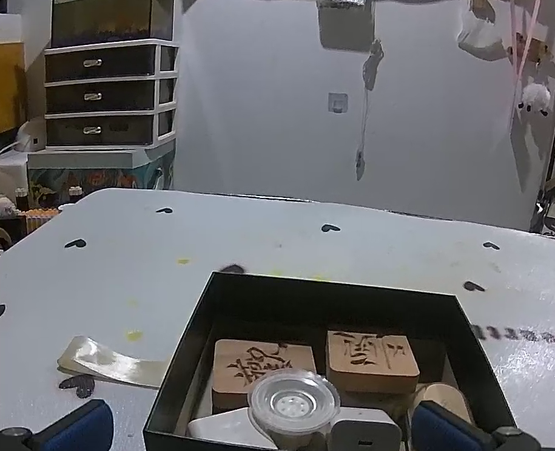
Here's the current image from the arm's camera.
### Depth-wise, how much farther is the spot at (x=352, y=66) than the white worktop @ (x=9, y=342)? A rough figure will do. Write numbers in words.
eight hundred eighty millimetres

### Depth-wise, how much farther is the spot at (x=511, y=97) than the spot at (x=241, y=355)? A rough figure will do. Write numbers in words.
eight hundred forty-six millimetres

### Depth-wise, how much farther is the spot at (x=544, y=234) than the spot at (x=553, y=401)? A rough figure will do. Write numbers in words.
nine hundred six millimetres

